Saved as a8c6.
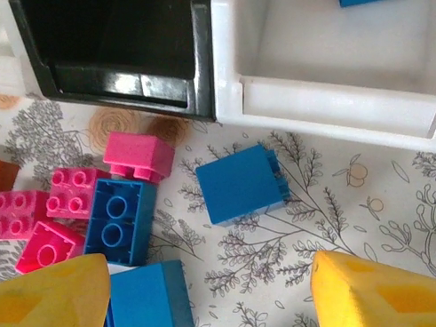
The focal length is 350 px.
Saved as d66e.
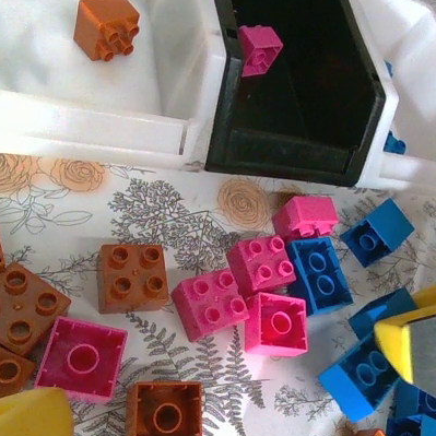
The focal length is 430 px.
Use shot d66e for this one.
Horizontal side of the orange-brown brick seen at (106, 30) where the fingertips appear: right
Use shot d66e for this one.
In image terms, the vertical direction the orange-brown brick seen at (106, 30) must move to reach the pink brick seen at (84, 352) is down.
